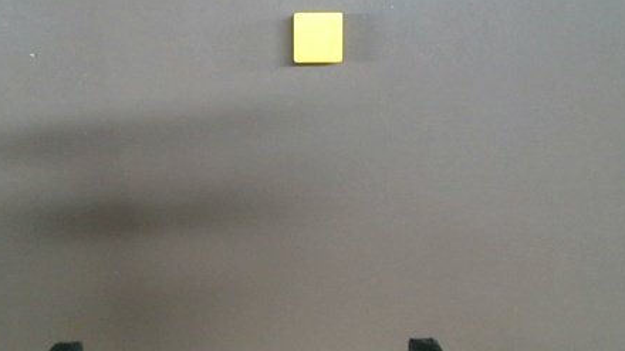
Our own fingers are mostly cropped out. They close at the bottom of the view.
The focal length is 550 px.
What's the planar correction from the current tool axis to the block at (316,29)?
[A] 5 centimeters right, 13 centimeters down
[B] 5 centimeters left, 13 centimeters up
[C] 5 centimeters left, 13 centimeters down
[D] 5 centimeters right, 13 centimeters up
D
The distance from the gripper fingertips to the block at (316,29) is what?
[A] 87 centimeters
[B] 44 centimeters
B
